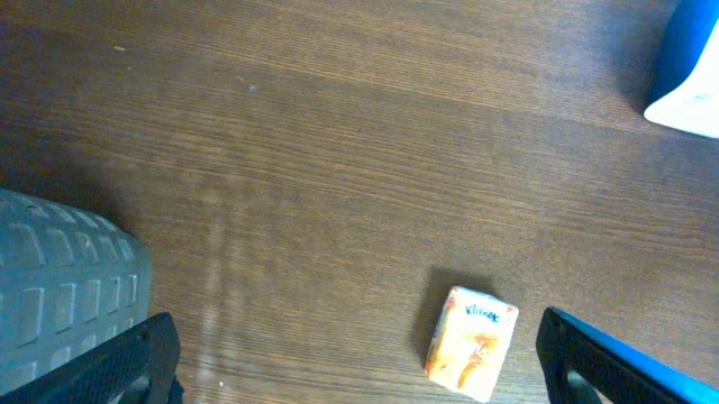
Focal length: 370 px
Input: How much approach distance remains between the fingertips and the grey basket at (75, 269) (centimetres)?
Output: 9.7 cm or so.
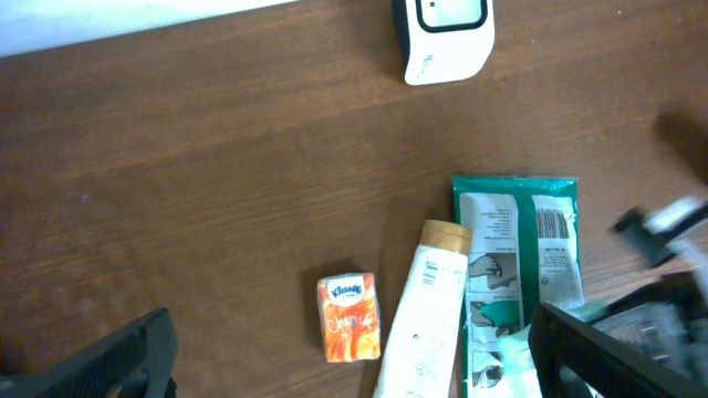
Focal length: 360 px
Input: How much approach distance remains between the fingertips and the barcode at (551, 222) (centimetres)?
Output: 25.7 cm or so.
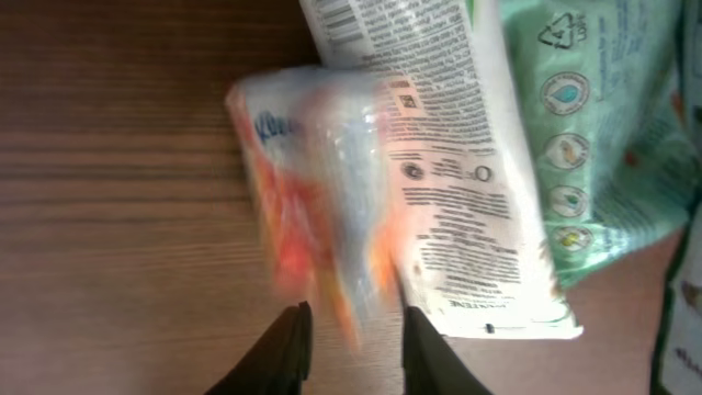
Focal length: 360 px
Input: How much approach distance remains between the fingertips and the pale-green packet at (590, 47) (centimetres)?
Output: 4.0 cm or so.
